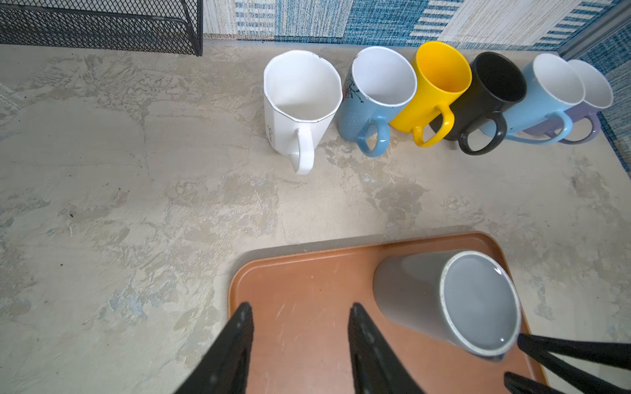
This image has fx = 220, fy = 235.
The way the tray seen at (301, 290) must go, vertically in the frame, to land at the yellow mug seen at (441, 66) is up.
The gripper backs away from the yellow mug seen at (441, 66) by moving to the left.
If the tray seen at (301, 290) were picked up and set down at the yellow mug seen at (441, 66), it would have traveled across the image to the right.
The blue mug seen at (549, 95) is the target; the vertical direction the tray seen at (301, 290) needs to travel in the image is up.
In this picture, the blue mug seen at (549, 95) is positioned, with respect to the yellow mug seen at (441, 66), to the right.
